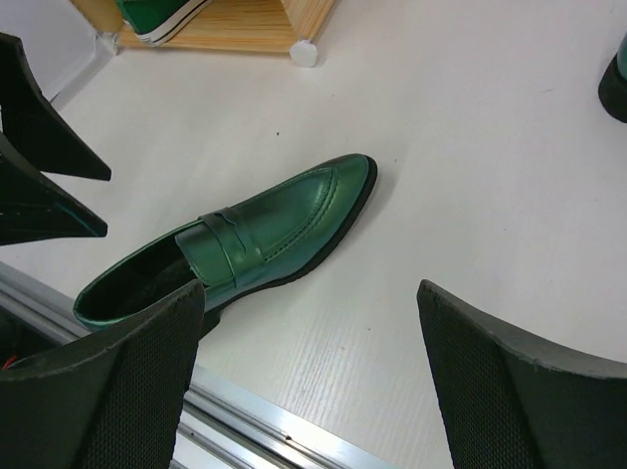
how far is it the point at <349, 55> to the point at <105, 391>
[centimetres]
approximately 49.9 cm
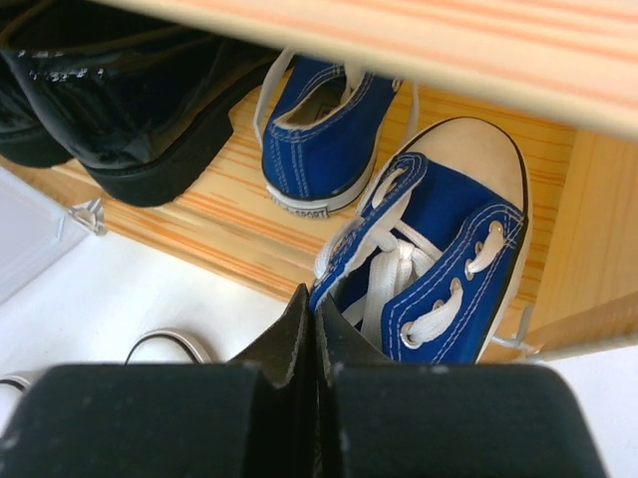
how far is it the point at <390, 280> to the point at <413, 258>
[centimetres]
approximately 1.4 cm
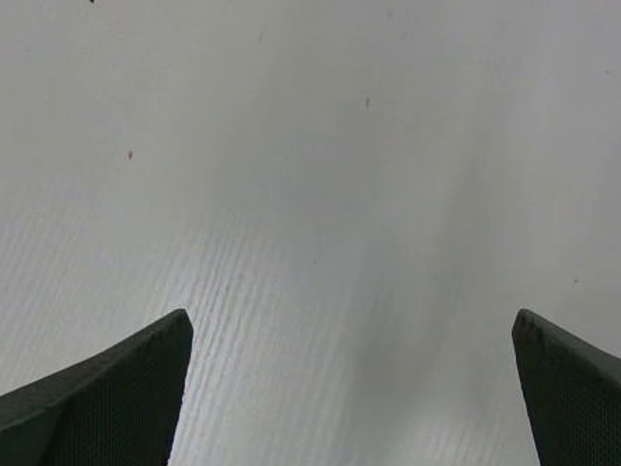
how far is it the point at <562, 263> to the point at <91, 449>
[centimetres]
approximately 21.2 cm
